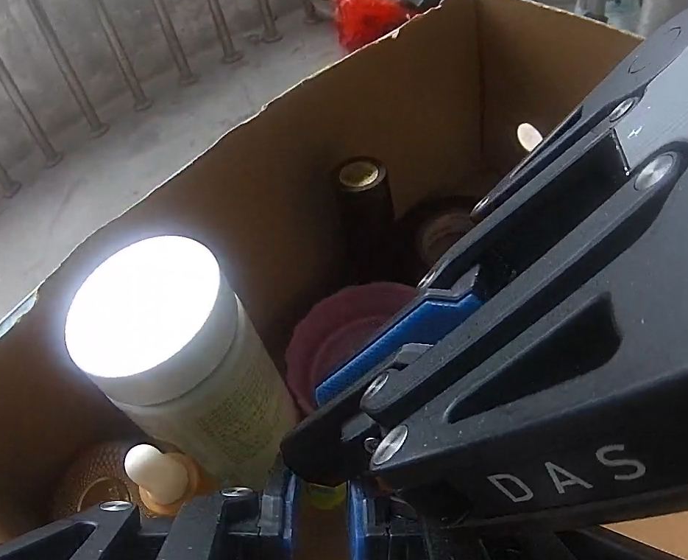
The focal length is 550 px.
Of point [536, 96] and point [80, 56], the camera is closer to point [536, 96].
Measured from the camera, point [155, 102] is 1.39 m away.
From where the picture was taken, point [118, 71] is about 1.34 m away.
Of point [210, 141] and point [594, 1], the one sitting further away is point [210, 141].
